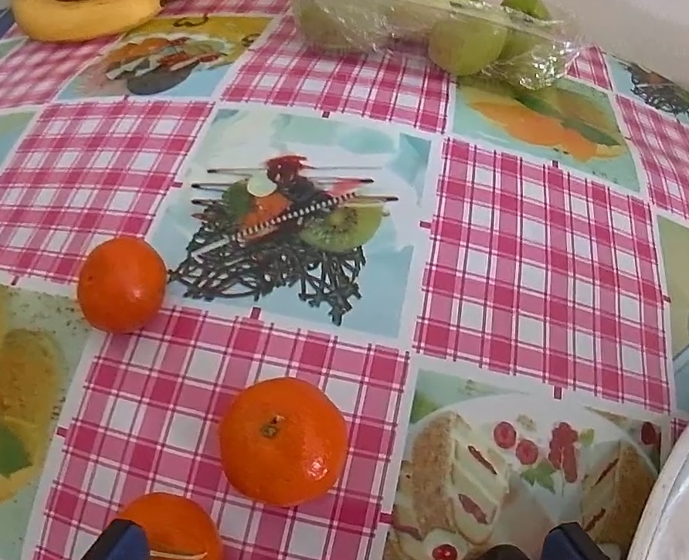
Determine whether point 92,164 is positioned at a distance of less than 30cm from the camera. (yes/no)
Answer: yes
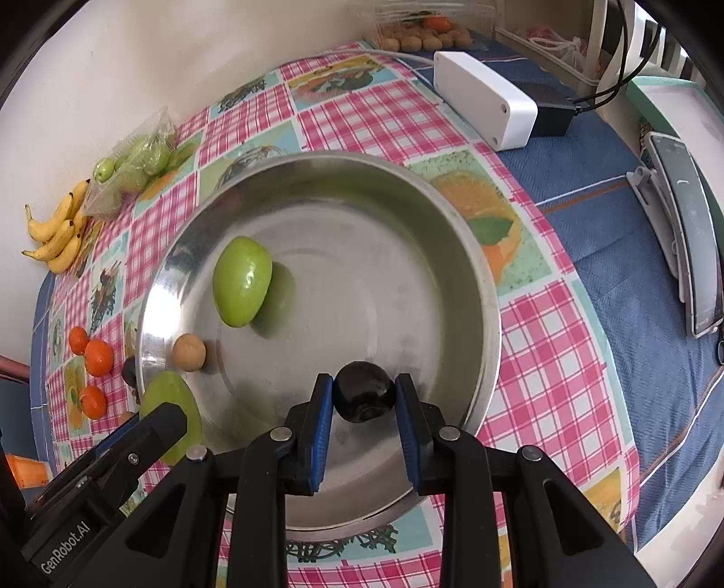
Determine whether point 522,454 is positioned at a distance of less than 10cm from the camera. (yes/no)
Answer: yes
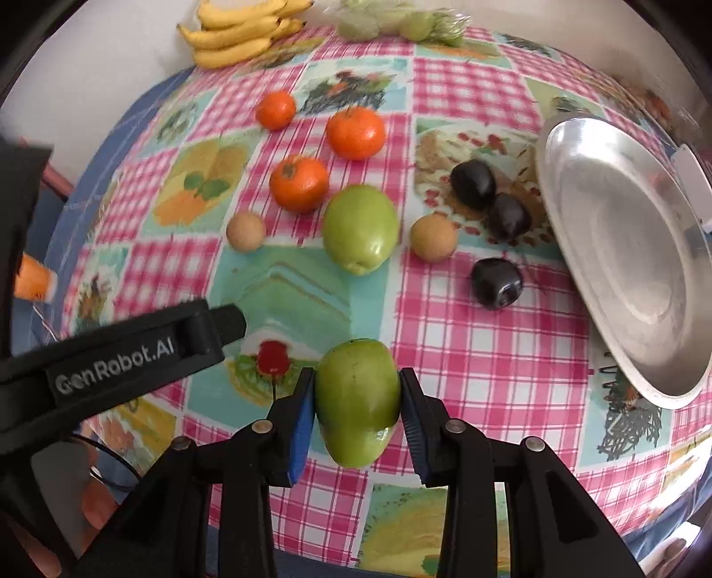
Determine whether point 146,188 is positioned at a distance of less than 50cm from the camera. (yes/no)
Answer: yes
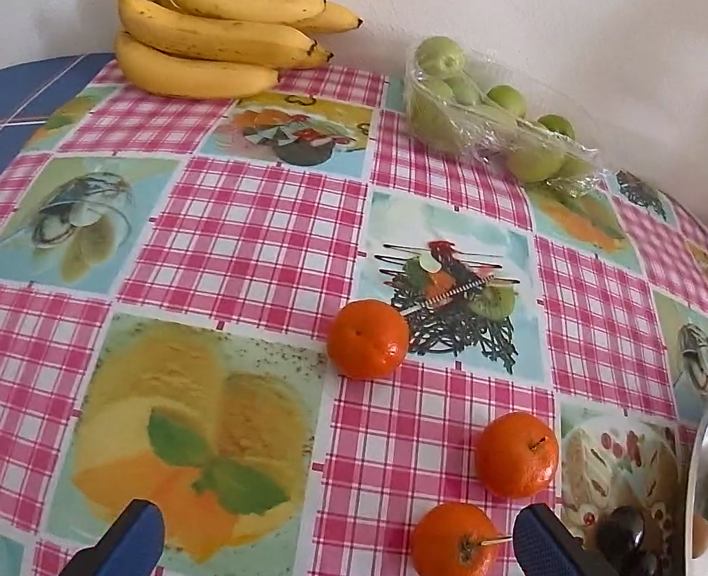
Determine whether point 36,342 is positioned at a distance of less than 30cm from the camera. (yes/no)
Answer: yes
